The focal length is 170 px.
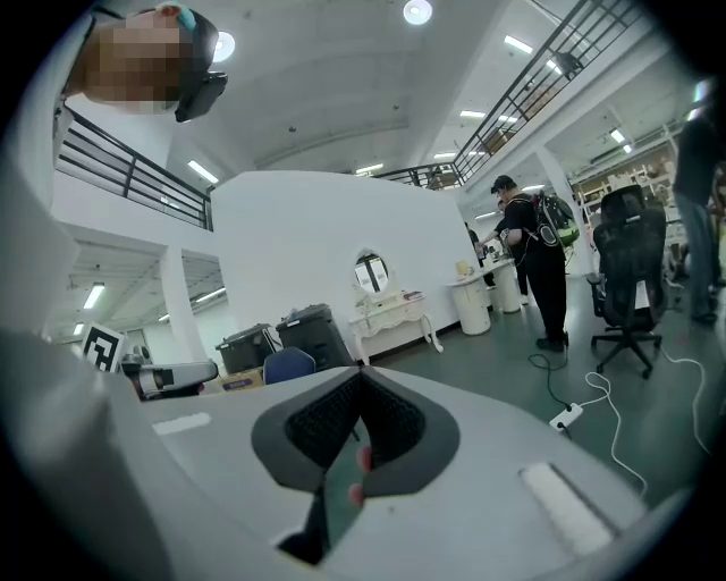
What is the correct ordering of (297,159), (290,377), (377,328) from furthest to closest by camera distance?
(297,159) > (377,328) > (290,377)

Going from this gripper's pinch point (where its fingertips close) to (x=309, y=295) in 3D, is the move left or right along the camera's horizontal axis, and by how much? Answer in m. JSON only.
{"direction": "left", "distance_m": 0.750}

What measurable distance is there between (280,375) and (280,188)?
258.9 cm

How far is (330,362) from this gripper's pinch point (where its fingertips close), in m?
1.677

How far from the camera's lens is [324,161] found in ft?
18.116

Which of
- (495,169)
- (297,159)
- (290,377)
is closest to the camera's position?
(290,377)

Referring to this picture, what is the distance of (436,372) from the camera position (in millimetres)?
1607

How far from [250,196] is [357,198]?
5.802 feet

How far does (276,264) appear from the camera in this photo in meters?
2.328

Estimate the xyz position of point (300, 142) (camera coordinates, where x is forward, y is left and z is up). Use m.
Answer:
(4.322, 1.997, 4.559)

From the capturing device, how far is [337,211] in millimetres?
2382

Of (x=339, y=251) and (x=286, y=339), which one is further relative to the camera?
(x=339, y=251)

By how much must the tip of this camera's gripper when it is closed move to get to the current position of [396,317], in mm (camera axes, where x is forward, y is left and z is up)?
(1886, -402, -315)

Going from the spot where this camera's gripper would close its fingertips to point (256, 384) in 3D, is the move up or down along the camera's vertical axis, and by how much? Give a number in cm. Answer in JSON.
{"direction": "down", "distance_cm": 91.8}

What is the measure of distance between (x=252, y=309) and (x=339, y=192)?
7.182ft

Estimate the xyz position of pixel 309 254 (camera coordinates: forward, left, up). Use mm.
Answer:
(2353, 765, 446)

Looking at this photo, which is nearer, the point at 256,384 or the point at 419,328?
the point at 256,384

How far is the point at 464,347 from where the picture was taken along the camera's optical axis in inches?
72.09

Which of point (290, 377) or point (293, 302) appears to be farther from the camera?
point (293, 302)

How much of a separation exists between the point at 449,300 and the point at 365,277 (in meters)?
1.321

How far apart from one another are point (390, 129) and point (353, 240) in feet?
17.007

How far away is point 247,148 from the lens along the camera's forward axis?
12.468 ft

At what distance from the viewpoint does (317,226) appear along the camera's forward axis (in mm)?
2363

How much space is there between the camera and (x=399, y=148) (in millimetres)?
5579

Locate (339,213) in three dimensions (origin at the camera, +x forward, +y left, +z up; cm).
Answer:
(238.3, 34.0, 105.4)

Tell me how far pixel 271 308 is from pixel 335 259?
1167 millimetres

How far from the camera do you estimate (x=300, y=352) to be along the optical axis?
138.9 centimetres
